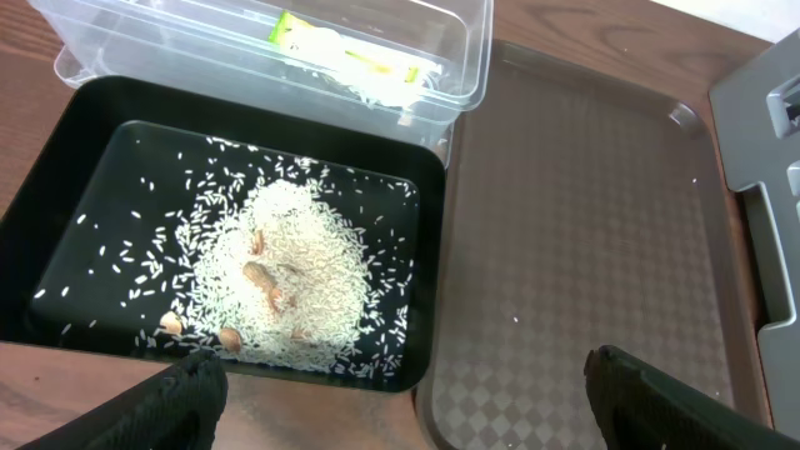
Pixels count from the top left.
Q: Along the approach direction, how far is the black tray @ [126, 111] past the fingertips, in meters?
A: 0.246 m
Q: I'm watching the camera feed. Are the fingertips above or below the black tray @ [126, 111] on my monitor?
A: below
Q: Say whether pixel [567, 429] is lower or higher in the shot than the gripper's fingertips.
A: lower
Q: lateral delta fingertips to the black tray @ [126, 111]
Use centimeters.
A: left 21.3 cm
